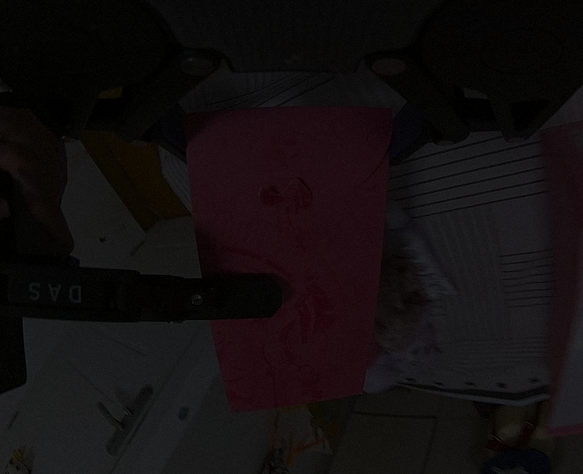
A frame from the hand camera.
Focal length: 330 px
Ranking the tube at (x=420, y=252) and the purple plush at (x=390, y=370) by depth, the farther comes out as the purple plush.
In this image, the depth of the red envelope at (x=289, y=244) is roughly 137 millimetres.
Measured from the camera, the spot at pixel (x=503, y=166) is 202 millimetres away.
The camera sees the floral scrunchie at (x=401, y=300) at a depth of 287 millimetres.
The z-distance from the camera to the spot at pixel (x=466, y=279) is 289 millimetres.
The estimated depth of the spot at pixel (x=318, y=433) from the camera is 749 millimetres.
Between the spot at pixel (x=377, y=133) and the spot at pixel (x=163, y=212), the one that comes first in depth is the spot at pixel (x=377, y=133).
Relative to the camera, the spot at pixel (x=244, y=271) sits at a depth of 136 millimetres.
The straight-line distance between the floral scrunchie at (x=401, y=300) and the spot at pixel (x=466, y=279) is 74 millimetres.
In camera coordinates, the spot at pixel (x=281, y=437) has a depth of 782 millimetres.
